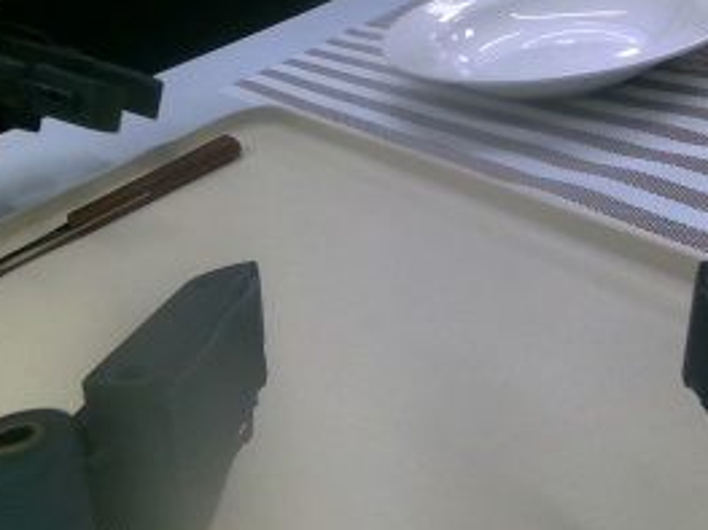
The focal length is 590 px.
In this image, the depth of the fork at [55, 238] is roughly 320 millimetres.
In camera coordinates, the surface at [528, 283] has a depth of 202 millimetres.
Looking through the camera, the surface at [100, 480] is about 69 millimetres away.
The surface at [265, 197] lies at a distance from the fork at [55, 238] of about 111 millimetres.
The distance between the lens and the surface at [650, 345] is 166 millimetres.
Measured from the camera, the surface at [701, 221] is 207 millimetres away.
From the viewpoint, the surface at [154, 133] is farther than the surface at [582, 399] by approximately 268 millimetres.
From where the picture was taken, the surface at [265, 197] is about 304 millimetres away.
